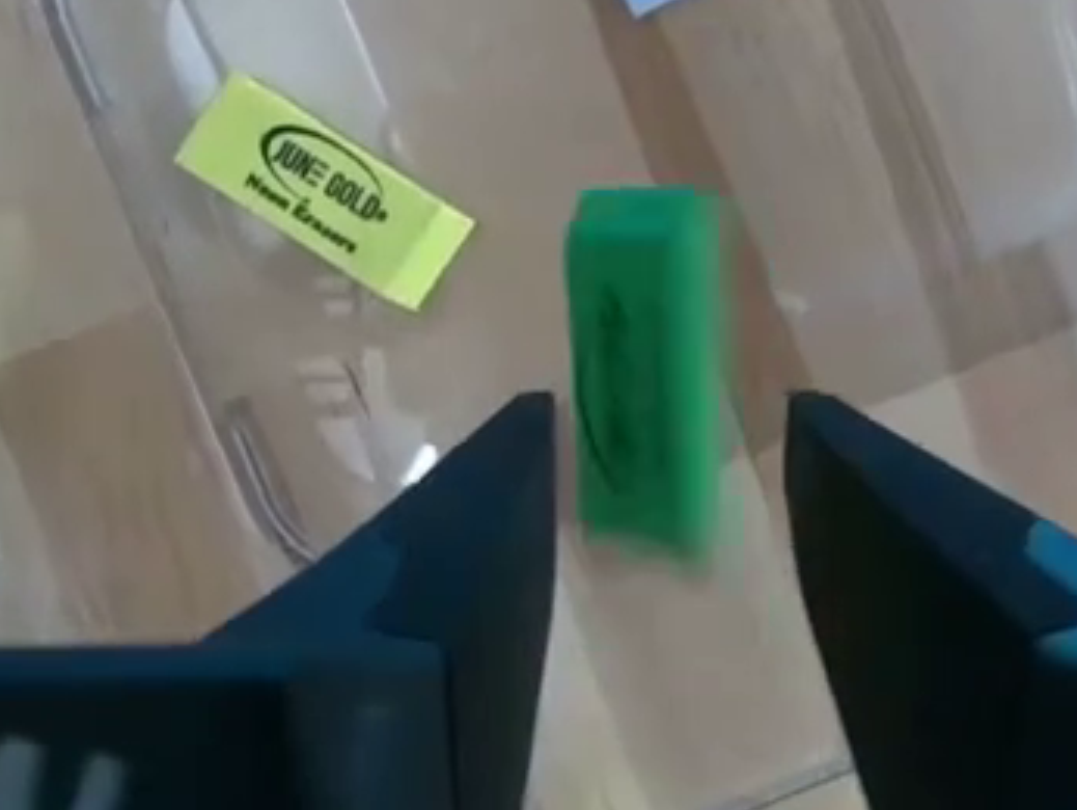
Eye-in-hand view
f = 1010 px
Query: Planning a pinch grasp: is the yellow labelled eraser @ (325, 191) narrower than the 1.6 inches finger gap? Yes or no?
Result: Yes
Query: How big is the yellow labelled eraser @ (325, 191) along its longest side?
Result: 2.0 inches
